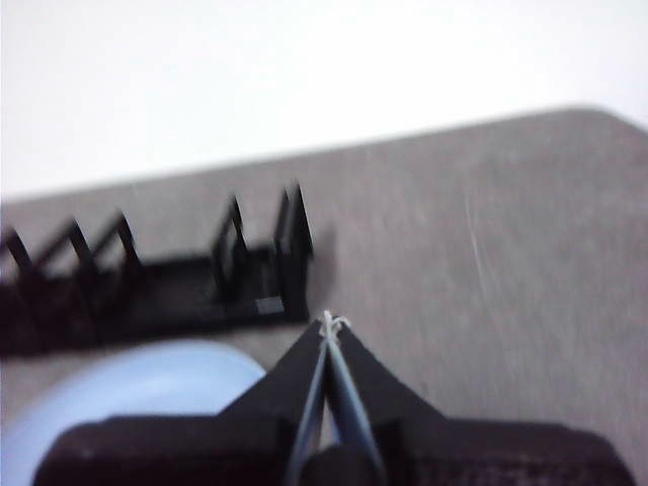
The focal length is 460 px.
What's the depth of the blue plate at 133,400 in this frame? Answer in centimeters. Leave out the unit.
33.8
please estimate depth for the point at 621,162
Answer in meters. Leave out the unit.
0.551
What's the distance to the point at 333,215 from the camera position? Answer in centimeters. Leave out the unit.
55.3
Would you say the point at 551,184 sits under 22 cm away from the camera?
no
